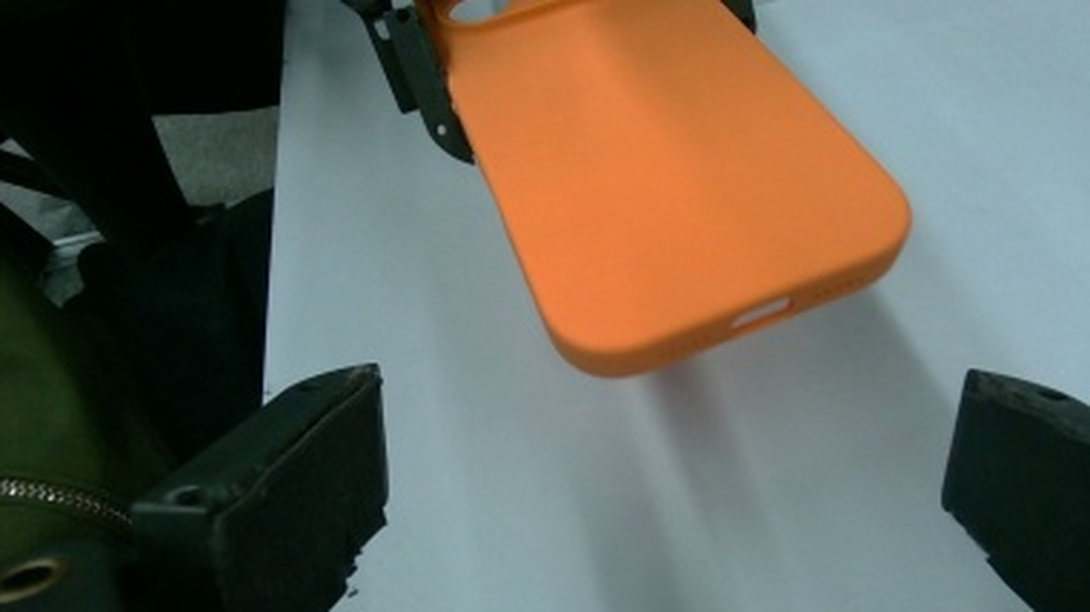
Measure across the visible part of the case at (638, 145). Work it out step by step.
Actual size ~ 7.8 cm
Opposite edges: (498, 206), (795, 77)
Size in the image = sqrt((795 - 498)**2 + (206 - 77)**2) = 324 px
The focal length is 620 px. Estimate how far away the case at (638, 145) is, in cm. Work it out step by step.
Depth = focal length * actual size / size in the image = 620 * 7.8 / 324 = 14.9 cm
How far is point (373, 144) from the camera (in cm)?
26.4
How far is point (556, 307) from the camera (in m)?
0.120
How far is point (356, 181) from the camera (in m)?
0.252
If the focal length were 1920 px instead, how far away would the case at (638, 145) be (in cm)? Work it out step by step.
Depth = focal length * actual size / size in the image = 1920 * 7.8 / 324 = 46.2 cm
